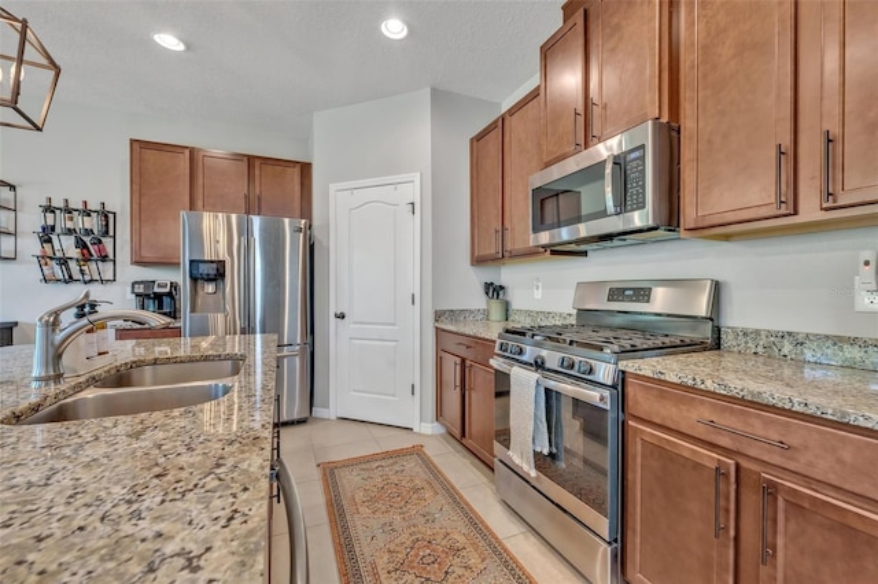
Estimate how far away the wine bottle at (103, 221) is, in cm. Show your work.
Edge pixels: (103, 202), (104, 236)
Physical size ~ 31.3 cm
Size in pixels = sqrt((104 - 103)**2 + (236 - 202)**2) = 34 px
Focal length ~ 400 px
Depth = focal length * physical size / size in pixels = 400 * 31.3 / 34 = 368.2 cm
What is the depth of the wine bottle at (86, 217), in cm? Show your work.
Edge pixels: (84, 200), (88, 235)
Physical size ~ 31.6 cm
Size in pixels = sqrt((88 - 84)**2 + (235 - 200)**2) = 35 px
Depth = focal length * physical size / size in pixels = 400 * 31.6 / 35 = 361.1 cm
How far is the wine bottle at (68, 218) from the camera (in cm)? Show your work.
Edge pixels: (68, 199), (69, 234)
Physical size ~ 31.1 cm
Size in pixels = sqrt((69 - 68)**2 + (234 - 199)**2) = 35 px
Depth = focal length * physical size / size in pixels = 400 * 31.1 / 35 = 355.4 cm
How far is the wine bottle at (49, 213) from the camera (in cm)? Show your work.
Edge pixels: (49, 196), (48, 233)
Physical size ~ 31.8 cm
Size in pixels = sqrt((49 - 48)**2 + (233 - 196)**2) = 37 px
Depth = focal length * physical size / size in pixels = 400 * 31.8 / 37 = 343.8 cm
